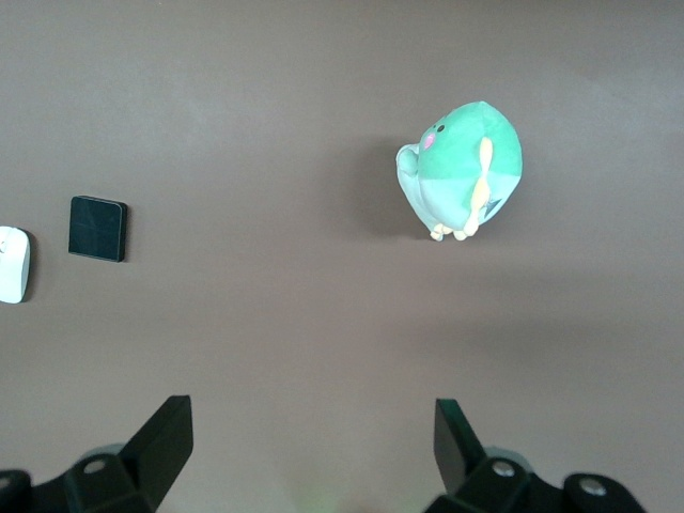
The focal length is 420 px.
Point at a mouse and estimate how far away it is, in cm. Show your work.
Location: (15, 248)
Opposite edges: (14, 228), (14, 302)
Size in the image = 302 - 228 = 74 px
Actual size ≈ 11.1 cm
Distance from the camera = focal length × actual size / size in the image = 420 × 11.1 / 74 = 63.0 cm
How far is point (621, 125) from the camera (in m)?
0.538
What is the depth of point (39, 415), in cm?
64.5
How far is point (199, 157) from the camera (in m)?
0.568
